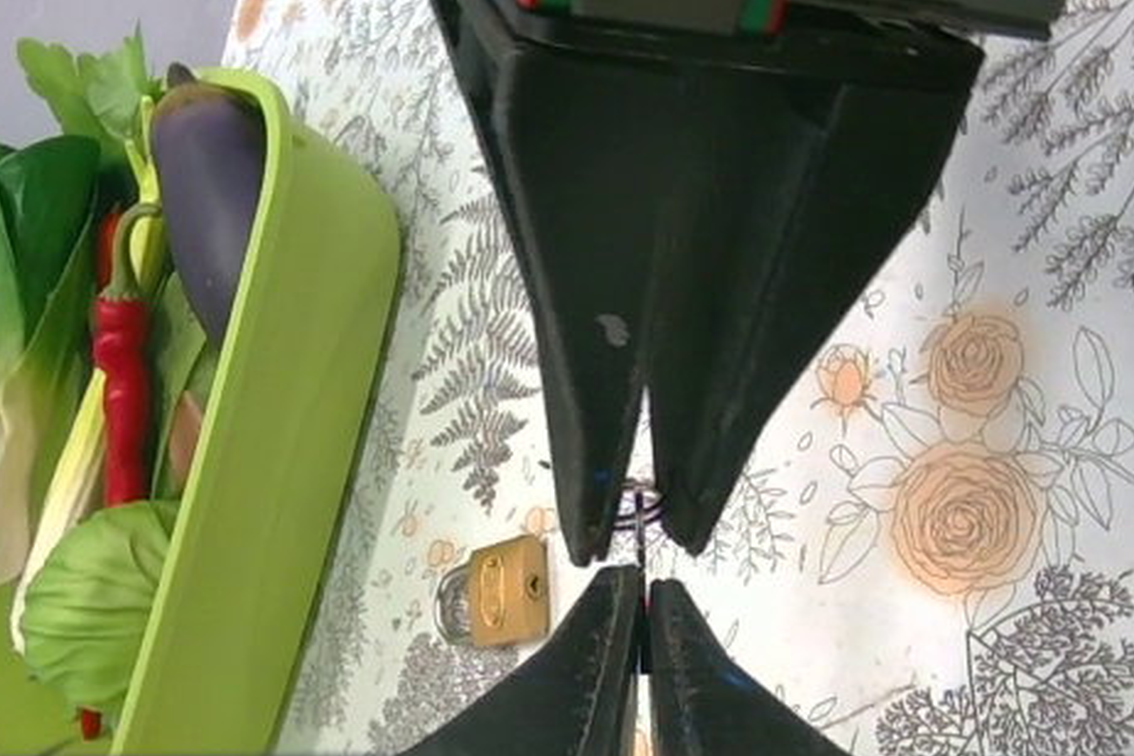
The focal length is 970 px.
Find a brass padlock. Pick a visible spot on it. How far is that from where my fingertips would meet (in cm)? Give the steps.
Where the fingertips would meet: at (644, 594), depth ≈ 14.9 cm
Brass padlock: at (501, 585), depth ≈ 34.5 cm
Forward = object depth - fingertip depth = 34.5 - 14.9 = 19.6 cm
Right of the fingertips ≈ -5.3 cm
Down from the fingertips ≈ 2.0 cm
Distance = sqrt(forward^2 + right^2 + down^2) = sqrt(19.6^2 + (-5.3)^2 + 2.0^2) = 20.4 cm
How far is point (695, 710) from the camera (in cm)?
9.3
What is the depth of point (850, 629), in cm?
26.4
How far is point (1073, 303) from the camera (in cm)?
23.8
